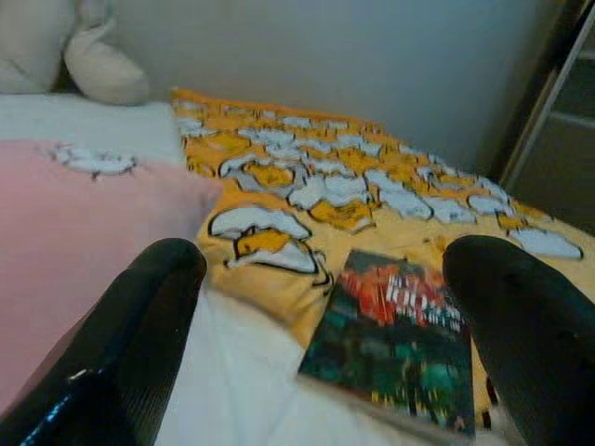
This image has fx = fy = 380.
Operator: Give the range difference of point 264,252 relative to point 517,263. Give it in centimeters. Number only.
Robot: 35.8
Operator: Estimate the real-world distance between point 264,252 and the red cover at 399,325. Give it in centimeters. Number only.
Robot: 16.9
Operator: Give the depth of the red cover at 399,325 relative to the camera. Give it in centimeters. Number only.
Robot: 36.0
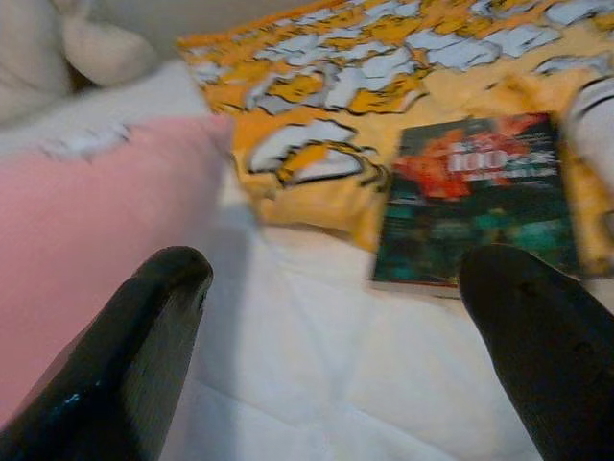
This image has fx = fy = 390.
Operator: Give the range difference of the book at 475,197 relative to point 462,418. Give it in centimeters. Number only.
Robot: 7.9
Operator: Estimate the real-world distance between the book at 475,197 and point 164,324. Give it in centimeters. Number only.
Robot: 28.5
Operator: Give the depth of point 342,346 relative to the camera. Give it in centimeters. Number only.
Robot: 26.7
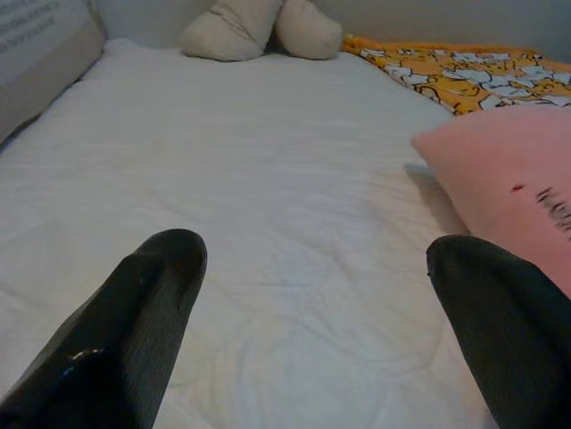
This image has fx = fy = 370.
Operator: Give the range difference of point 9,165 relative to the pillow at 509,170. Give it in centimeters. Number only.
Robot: 14.4
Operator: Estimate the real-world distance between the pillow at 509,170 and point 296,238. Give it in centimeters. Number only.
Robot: 21.3
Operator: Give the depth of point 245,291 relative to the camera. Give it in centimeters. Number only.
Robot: 32.4
